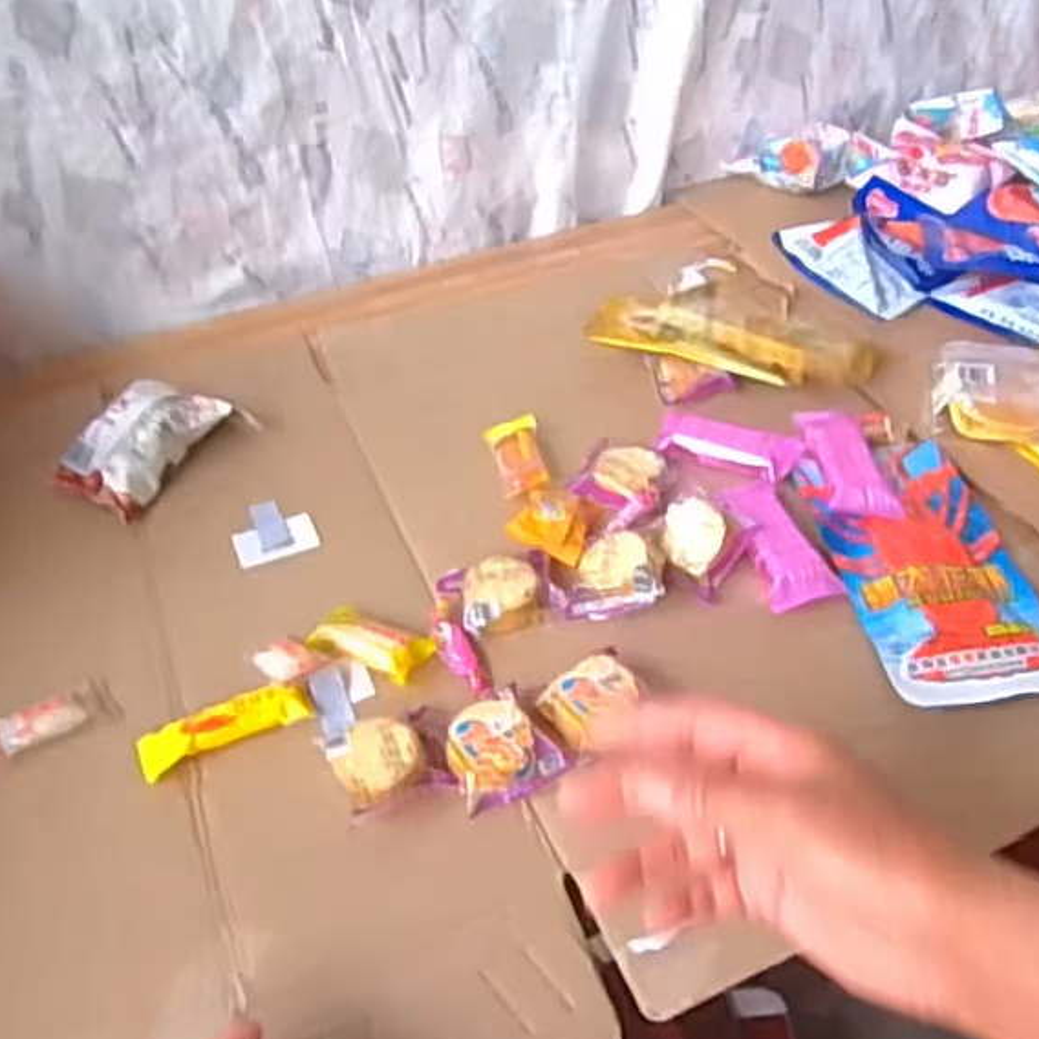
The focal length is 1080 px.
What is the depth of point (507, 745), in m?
0.495
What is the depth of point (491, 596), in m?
0.572
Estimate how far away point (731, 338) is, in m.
0.732
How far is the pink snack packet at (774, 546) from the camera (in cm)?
61.3
